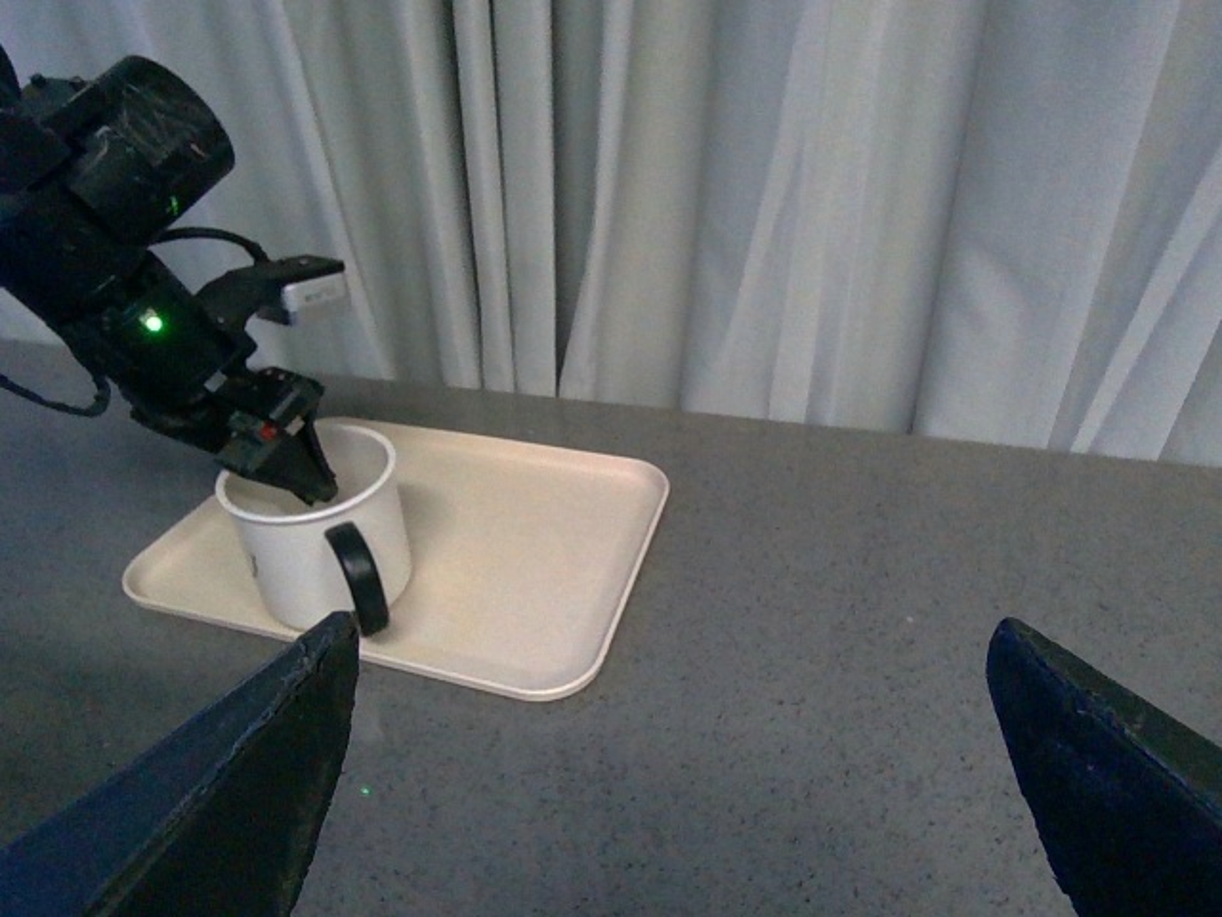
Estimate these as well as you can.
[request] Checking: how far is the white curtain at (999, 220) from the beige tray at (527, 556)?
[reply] 38.3 cm.
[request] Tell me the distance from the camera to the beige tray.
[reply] 49.1 cm.
